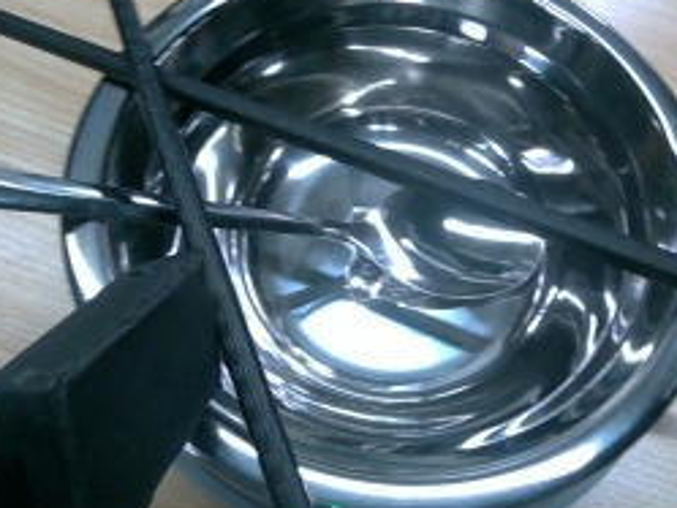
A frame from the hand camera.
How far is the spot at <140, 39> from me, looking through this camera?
13.6 cm or so.

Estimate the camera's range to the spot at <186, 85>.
About 13.1 cm from the camera.

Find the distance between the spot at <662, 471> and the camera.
The camera is 14.4 cm from the spot at <662, 471>.

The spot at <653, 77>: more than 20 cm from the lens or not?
No

